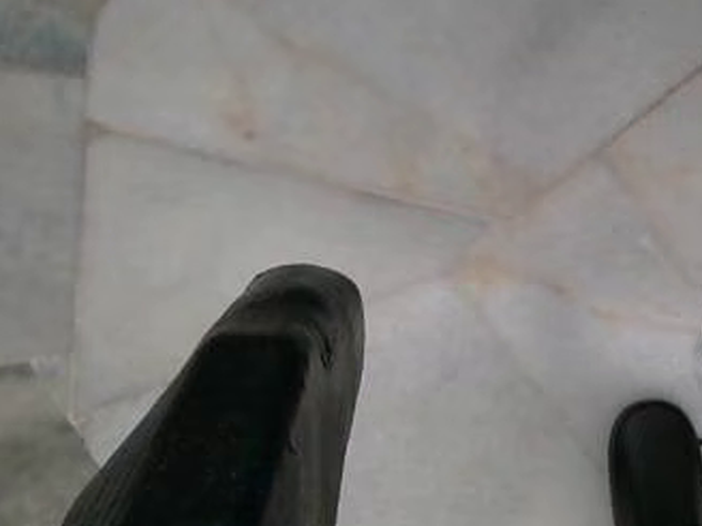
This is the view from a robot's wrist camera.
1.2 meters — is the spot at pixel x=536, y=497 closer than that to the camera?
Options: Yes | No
Yes
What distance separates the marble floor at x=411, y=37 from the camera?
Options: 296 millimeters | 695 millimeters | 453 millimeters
695 millimeters
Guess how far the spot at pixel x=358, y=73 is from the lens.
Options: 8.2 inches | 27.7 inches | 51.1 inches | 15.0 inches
27.7 inches
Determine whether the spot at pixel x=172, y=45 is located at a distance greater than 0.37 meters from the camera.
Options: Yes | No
Yes
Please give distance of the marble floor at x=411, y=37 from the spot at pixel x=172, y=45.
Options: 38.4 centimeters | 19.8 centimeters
19.8 centimeters
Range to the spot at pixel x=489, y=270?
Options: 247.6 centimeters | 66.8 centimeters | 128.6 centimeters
66.8 centimeters
